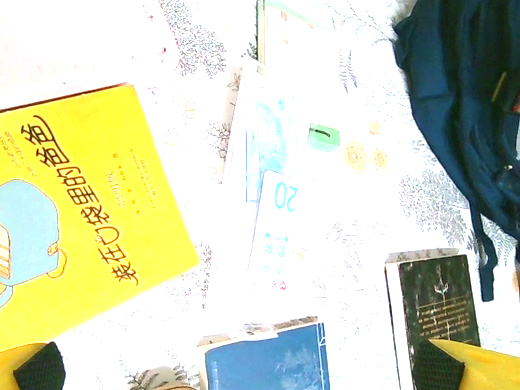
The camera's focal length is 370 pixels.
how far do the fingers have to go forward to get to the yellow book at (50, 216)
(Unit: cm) around 14.5 cm
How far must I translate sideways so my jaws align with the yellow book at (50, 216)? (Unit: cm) left by 12.0 cm
